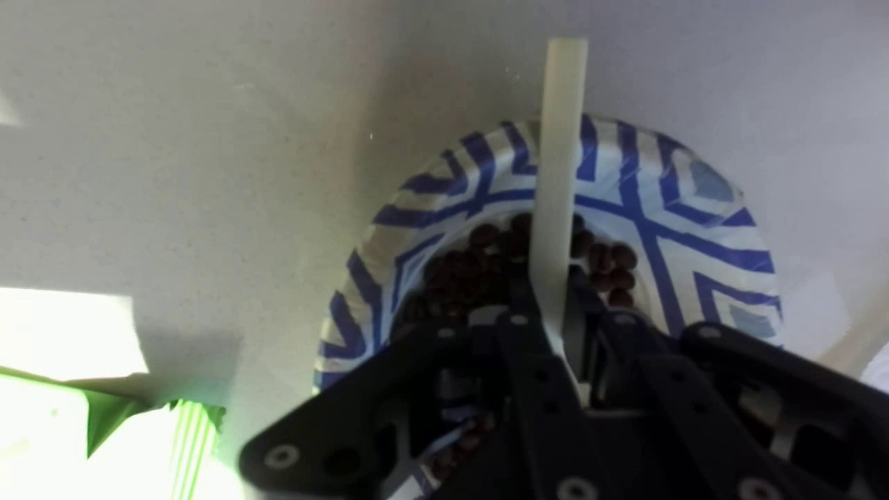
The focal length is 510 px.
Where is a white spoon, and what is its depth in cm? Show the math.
Pixel: (558, 139)
Endpoints: (535, 197), (573, 199)
Span in the image = √((573 − 535)² + (199 − 197)²) = 38 px
Real span ≈ 1.1 cm
Depth = focal length × real span ÷ span in the image = 510 × 1.1 ÷ 38 = 14.8 cm
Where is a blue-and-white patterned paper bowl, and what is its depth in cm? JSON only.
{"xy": [723, 243], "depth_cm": 16.7}
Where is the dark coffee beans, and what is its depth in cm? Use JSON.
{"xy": [458, 278], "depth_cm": 17.2}
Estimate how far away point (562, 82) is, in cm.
14.6
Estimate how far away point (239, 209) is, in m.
0.159
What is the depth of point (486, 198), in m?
0.161
